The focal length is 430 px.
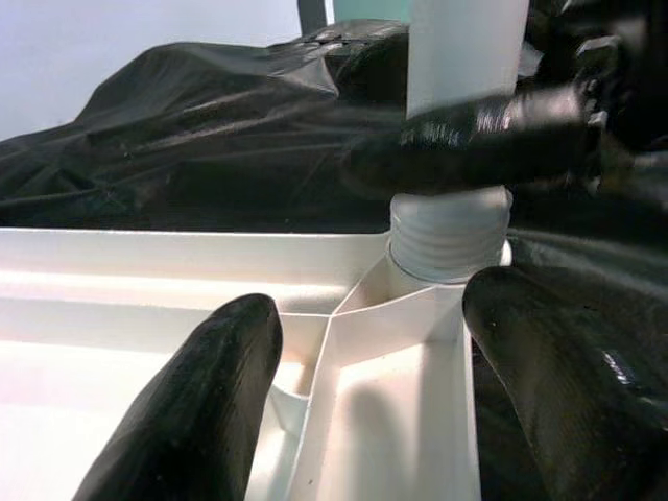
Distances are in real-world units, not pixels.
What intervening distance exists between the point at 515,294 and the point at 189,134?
0.336m

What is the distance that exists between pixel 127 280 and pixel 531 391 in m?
0.196

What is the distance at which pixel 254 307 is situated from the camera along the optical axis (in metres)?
0.092

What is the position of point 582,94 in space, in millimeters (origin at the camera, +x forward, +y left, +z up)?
(112, -65, 42)

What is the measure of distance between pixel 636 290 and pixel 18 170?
1.318ft

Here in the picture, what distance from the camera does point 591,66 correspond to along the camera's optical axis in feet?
0.378

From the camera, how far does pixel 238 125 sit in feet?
1.198

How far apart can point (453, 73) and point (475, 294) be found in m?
0.070

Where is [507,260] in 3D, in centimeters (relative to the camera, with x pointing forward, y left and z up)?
(18.1, -7.2, -0.3)

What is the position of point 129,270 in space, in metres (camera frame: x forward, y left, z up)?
(0.210, 0.105, -0.009)

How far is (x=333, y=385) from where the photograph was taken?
0.154 metres

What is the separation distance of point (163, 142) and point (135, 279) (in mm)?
176

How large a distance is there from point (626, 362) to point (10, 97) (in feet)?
1.926

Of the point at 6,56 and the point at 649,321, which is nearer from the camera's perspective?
the point at 649,321

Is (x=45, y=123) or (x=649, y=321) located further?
(x=45, y=123)

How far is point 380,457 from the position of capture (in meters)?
0.137

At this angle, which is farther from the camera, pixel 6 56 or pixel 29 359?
pixel 6 56

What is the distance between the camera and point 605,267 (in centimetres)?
19.9

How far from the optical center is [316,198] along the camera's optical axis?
267mm

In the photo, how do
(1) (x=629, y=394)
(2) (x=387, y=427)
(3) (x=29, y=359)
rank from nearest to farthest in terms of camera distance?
(1) (x=629, y=394), (2) (x=387, y=427), (3) (x=29, y=359)

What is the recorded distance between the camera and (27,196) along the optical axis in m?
0.286

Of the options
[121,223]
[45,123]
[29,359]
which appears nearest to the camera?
[29,359]

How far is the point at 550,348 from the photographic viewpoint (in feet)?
0.225
